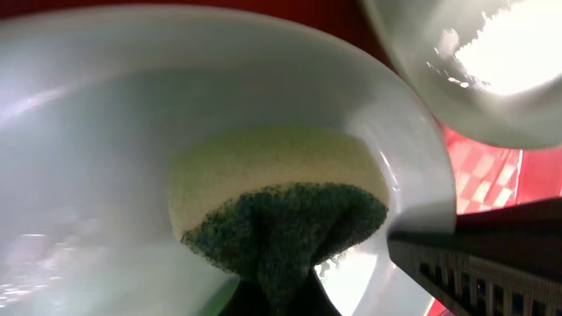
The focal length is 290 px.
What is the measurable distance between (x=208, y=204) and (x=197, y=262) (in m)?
0.03

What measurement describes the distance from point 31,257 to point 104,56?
5.7 cm

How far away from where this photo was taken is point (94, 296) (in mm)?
87

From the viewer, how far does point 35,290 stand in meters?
0.08

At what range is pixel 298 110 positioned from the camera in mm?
83

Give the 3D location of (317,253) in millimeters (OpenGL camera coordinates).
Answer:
(10, -28, -84)

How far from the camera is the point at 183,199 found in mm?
79

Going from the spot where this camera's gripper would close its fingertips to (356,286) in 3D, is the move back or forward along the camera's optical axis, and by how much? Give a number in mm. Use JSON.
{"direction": "forward", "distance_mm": 37}

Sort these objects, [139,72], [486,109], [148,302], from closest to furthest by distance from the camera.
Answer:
[139,72]
[148,302]
[486,109]

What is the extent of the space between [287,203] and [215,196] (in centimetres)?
1.9

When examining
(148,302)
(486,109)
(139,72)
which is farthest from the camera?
(486,109)

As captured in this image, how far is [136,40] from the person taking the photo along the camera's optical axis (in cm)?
6.2

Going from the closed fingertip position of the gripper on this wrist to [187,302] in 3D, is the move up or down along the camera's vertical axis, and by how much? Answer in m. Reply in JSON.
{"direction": "down", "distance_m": 0.019}

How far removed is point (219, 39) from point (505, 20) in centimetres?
10.7

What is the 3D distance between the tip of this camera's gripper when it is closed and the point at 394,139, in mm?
57

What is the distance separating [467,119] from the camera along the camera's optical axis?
0.377 feet

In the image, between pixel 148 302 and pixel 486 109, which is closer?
pixel 148 302

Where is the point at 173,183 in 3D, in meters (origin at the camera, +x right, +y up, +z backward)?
(-0.031, -0.007, -0.081)

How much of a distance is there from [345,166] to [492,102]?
0.269ft

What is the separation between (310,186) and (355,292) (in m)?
0.08

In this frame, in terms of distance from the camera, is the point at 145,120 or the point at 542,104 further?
the point at 542,104

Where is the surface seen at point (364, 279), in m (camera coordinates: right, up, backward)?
(0.039, -0.056, -0.133)

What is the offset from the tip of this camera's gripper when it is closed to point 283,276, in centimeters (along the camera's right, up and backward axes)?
(0.1, 0.2, 1.8)

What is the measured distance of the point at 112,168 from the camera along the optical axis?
0.255 feet

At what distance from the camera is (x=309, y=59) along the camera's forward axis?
7.5cm

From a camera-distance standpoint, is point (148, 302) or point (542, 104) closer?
point (148, 302)

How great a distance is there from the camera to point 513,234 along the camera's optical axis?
88 mm
